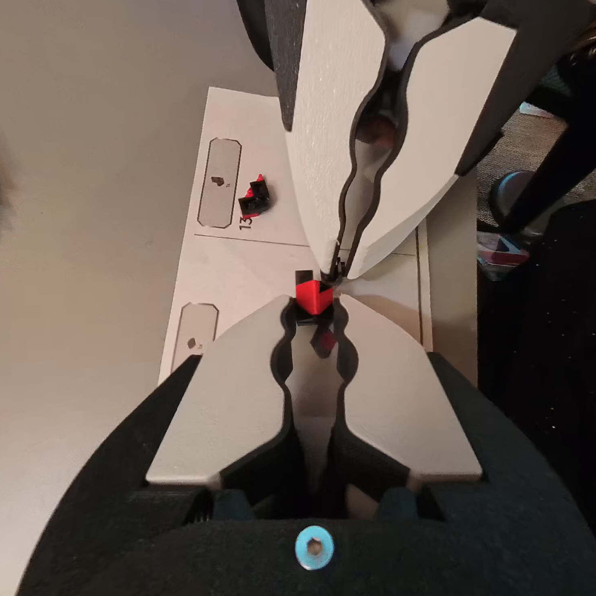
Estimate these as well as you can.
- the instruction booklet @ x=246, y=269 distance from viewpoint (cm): 16.6
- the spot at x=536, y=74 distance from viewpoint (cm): 10.0
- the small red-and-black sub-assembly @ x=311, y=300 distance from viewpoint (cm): 13.3
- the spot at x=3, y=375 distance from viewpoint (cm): 14.5
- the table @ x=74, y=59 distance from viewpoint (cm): 19.9
